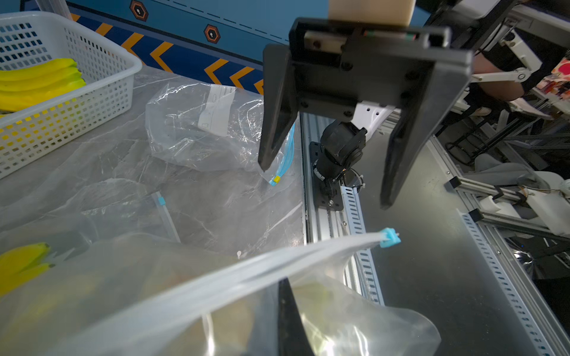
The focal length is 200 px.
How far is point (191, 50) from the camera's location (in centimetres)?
61.4

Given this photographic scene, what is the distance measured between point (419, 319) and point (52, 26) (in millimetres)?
932

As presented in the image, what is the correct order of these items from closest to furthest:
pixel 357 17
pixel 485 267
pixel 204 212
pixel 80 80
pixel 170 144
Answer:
1. pixel 357 17
2. pixel 170 144
3. pixel 204 212
4. pixel 80 80
5. pixel 485 267

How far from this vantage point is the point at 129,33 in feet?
1.925

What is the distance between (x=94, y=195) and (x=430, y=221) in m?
0.737

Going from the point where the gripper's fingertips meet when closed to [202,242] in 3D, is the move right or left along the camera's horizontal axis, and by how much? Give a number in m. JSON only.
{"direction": "left", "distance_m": 0.129}

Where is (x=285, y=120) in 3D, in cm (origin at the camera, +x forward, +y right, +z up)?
(15.9, 0.5, 4.1)

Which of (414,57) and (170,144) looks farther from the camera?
(170,144)

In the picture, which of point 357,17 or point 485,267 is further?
point 485,267

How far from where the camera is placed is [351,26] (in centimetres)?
13.7

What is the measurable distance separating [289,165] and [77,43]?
534 mm

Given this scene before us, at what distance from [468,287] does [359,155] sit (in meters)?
0.362

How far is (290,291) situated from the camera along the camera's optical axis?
0.083 meters

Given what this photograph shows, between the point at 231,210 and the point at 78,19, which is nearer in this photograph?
the point at 231,210

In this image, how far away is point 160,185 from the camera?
1.243ft

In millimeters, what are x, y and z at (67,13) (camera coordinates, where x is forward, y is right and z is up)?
(549, -583, 417)

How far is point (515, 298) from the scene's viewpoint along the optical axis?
1.476ft

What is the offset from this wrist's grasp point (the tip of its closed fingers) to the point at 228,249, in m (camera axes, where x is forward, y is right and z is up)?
(0.249, -0.087, -0.071)

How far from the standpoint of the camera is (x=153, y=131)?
0.317m

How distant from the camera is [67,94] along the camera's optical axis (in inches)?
12.36

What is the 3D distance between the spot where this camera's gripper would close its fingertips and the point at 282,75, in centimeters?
12.3

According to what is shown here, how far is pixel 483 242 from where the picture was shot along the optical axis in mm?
531

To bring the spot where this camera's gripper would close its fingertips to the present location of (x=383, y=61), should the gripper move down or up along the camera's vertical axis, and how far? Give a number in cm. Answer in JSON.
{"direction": "up", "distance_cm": 12.0}

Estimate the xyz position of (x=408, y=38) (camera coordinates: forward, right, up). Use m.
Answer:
(0.126, 0.082, 0.080)

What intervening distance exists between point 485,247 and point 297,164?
0.531 m

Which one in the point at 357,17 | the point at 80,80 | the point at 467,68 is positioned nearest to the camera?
the point at 467,68

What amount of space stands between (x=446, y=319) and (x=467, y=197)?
0.425 m
